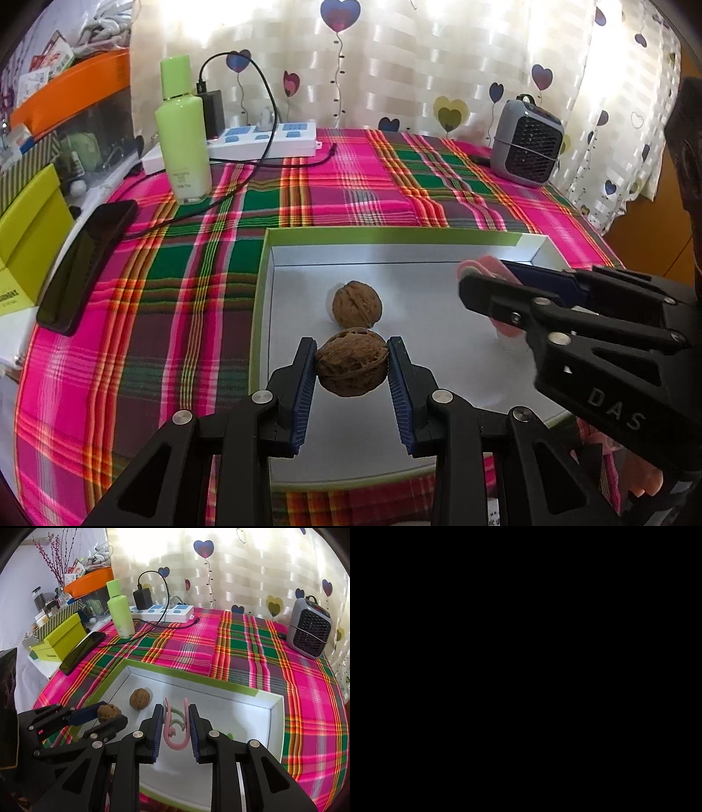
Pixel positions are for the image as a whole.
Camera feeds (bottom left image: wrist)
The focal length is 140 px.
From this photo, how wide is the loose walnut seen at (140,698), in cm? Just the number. 2.6
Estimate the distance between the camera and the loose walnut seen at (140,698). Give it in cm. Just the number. 16.9
